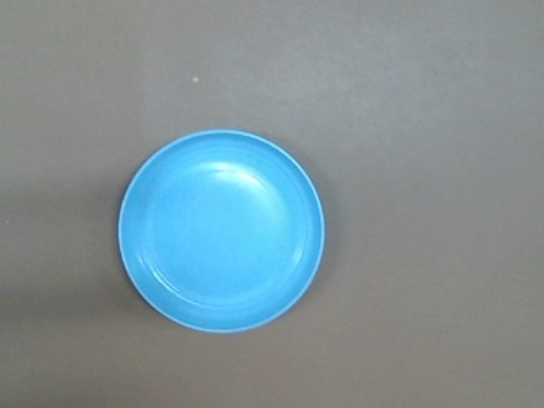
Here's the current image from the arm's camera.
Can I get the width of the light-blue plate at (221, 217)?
Approximately 20.0 centimetres

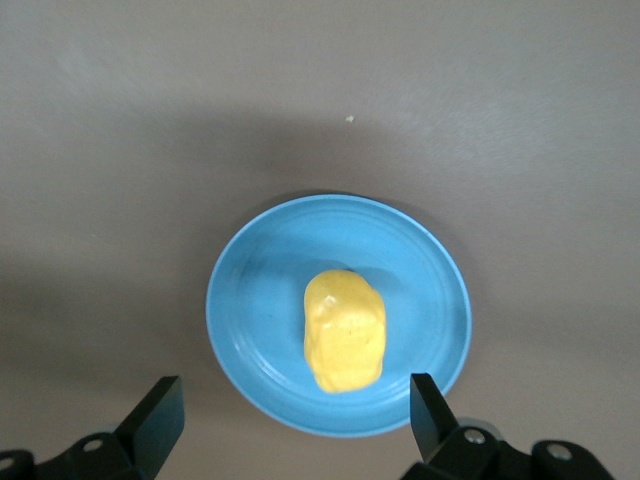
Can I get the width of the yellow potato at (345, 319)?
Approximately 5.6 centimetres

